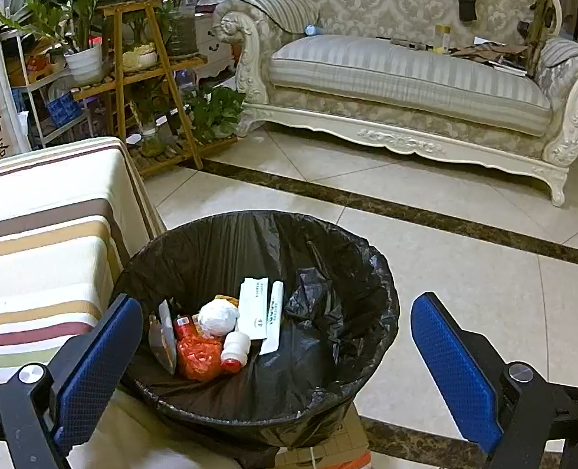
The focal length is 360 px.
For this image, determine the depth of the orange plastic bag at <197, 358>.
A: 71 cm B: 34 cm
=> B
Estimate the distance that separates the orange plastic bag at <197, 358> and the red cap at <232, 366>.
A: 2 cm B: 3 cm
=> B
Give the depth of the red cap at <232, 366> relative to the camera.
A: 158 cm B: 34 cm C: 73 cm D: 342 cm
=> B
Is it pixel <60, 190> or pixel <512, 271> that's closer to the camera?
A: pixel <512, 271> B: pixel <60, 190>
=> B
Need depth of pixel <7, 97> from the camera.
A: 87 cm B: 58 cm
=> A
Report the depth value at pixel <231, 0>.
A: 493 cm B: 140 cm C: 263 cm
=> B
